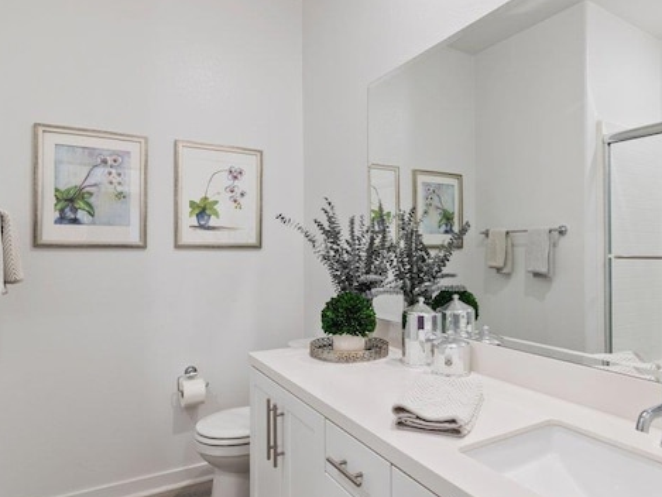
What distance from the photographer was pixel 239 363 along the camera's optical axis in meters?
2.67

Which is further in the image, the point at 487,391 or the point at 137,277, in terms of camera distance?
the point at 137,277

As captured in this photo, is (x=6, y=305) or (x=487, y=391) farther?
(x=6, y=305)

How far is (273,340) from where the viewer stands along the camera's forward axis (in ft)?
9.06

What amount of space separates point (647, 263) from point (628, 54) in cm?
52

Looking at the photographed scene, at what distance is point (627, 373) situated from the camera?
105 centimetres

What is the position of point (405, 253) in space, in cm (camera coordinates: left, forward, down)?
(-30, 177, 2)

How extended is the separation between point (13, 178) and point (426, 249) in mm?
1901

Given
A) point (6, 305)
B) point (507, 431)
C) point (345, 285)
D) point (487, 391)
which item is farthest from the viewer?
point (6, 305)

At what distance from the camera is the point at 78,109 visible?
2.35 metres

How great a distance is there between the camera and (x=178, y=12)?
2551 mm

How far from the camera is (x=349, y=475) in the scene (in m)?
1.08

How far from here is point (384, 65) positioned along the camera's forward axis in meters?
2.06

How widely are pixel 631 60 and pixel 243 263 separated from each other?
6.94ft

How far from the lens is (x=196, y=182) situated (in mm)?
2583

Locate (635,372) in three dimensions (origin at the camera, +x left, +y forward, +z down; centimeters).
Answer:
(-73, 104, 30)

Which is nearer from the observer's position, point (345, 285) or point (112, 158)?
point (345, 285)

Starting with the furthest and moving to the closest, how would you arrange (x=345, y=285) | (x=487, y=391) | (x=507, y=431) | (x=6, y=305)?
1. (x=6, y=305)
2. (x=345, y=285)
3. (x=487, y=391)
4. (x=507, y=431)

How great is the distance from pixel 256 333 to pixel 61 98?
5.05 ft

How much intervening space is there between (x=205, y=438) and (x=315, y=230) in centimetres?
125

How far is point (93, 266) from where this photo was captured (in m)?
2.37

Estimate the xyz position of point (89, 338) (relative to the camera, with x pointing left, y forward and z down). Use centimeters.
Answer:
(118, 236, 44)

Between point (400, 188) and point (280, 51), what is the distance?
143cm
